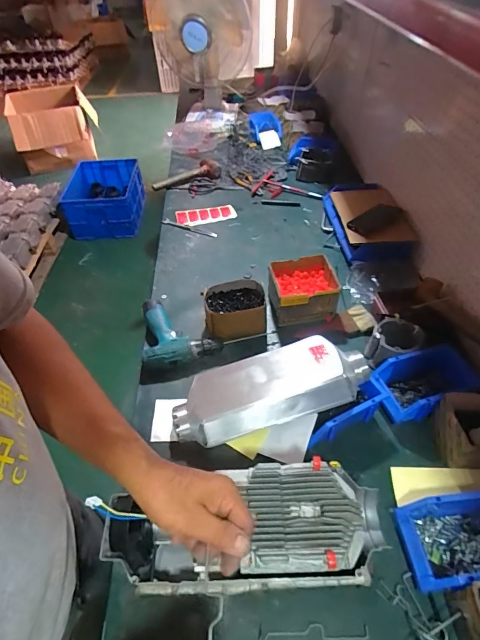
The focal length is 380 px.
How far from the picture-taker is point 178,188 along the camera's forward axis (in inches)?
57.23

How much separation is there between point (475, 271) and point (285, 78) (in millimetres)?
2015

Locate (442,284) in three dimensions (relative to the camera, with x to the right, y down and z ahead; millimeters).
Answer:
(480, -84, 903)

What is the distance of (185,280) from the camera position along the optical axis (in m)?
1.088

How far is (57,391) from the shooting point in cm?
38.5

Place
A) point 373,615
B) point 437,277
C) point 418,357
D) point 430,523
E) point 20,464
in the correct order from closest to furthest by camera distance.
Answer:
1. point 20,464
2. point 373,615
3. point 430,523
4. point 418,357
5. point 437,277

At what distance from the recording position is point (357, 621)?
0.550 m

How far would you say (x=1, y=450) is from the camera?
25.1cm

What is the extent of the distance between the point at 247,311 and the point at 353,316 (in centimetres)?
27.3

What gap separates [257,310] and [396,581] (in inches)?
21.79

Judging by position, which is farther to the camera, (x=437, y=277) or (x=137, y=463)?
(x=437, y=277)

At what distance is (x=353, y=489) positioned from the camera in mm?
553

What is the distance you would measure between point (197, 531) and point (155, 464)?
0.075 metres

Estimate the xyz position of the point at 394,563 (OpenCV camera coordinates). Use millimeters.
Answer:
(241, 379, 594)

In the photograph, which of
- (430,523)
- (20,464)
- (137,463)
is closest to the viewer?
(20,464)

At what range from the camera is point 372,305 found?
0.982 metres

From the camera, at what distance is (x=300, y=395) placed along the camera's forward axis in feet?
2.252

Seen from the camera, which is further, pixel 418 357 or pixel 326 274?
pixel 326 274

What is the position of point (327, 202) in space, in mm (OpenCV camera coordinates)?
(303, -405, 1309)

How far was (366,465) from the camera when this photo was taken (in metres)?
0.709

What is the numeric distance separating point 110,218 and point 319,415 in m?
2.079

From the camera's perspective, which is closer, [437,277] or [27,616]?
[27,616]

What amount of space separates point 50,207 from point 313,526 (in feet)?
8.161
